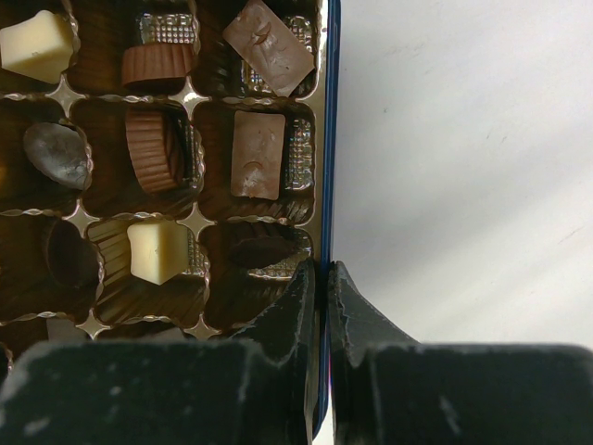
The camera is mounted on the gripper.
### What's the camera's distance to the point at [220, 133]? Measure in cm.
Close to 17.8 cm.

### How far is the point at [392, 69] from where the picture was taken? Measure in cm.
About 22.7 cm from the camera.

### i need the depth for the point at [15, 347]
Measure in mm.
Roughly 175 mm.

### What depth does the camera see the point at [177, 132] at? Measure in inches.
Roughly 7.4 in.

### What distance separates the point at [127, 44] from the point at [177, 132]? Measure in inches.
That's roughly 1.6 in.

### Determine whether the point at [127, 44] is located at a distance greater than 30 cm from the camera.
No.

